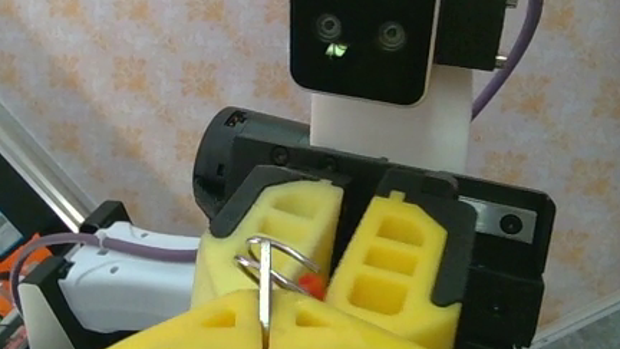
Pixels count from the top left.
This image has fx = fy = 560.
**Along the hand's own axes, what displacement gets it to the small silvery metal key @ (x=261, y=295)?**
0.2 cm left, 0.9 cm up and 0.4 cm back to reach the small silvery metal key @ (x=261, y=295).

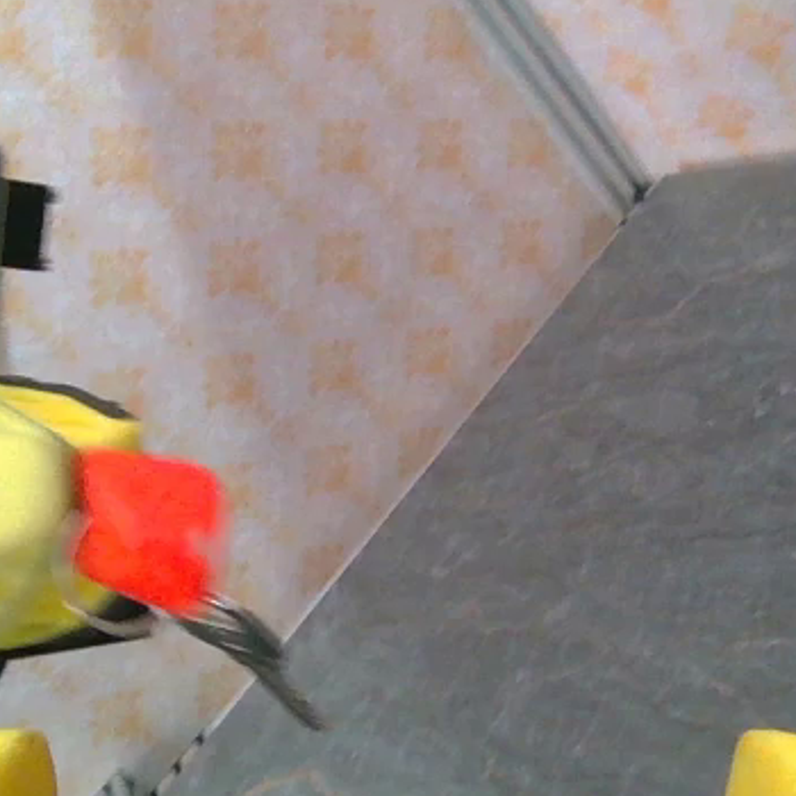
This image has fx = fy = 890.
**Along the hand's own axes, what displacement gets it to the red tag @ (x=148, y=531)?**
3.6 cm left, 0.2 cm up and 4.5 cm forward to reach the red tag @ (x=148, y=531).

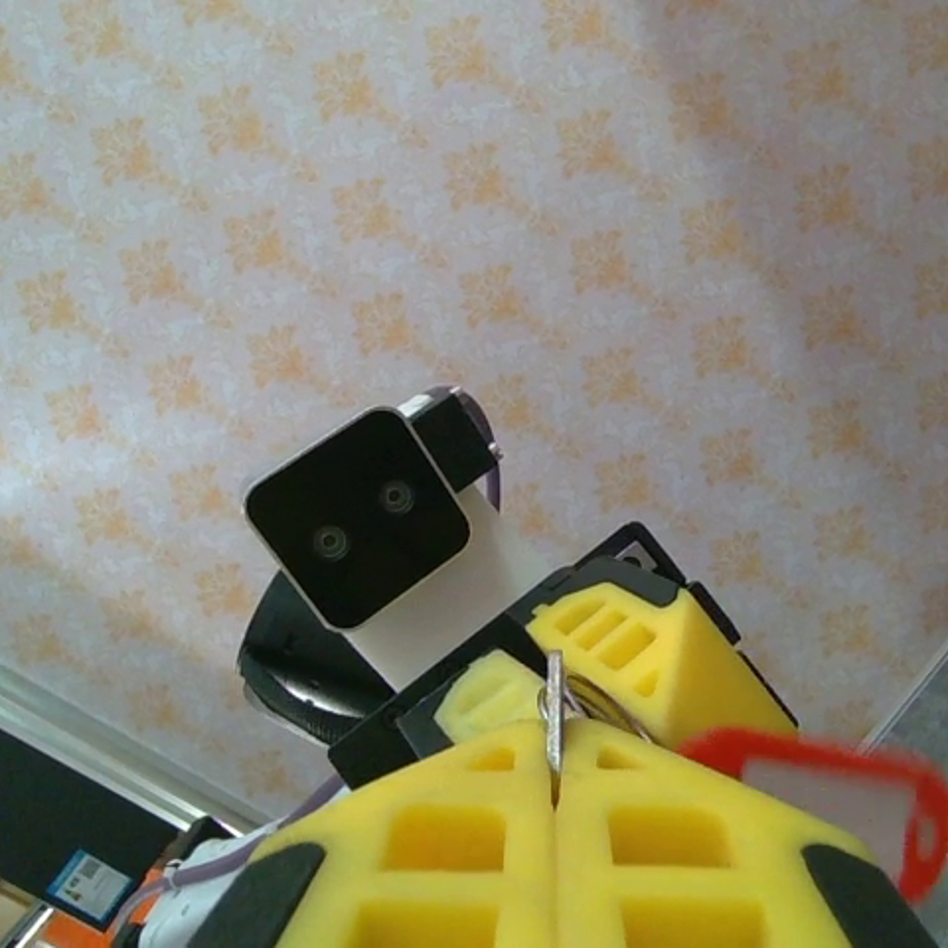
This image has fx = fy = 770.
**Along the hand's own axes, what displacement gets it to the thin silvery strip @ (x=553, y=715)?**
0.1 cm left, 0.9 cm up and 0.3 cm back to reach the thin silvery strip @ (x=553, y=715).

